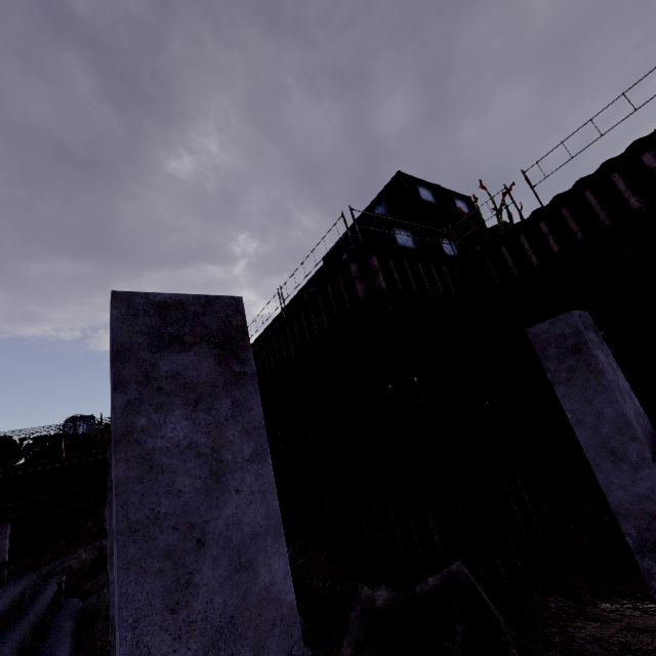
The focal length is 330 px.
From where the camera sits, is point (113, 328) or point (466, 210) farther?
point (466, 210)

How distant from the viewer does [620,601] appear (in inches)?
216

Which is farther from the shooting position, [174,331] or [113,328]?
[174,331]

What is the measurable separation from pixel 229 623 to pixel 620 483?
4737mm

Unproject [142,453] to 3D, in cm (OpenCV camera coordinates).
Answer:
(-72, 49, 128)

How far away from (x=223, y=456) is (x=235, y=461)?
55 millimetres

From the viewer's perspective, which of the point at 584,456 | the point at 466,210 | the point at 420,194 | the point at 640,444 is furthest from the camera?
the point at 466,210

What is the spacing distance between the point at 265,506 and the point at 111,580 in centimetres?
509

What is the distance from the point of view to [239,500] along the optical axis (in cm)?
138

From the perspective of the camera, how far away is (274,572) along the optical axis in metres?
1.34

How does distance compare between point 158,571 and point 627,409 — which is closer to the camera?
point 158,571

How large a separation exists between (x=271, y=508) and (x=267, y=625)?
0.39 m

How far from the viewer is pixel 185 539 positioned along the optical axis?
123 cm

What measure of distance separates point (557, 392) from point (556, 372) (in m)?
0.26

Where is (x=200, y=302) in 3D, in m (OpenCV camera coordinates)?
(-0.65, -0.13, 1.66)

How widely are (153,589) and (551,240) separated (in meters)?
9.27

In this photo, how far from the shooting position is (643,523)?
373 cm

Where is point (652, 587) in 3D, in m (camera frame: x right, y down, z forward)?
(3.63, 2.91, 3.67)

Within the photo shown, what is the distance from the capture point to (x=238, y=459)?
145cm

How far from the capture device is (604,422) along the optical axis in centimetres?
400

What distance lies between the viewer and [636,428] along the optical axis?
380 cm

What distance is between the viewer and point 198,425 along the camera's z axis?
1.42 m

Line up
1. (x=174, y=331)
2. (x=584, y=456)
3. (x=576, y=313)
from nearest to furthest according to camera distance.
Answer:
(x=174, y=331) → (x=576, y=313) → (x=584, y=456)
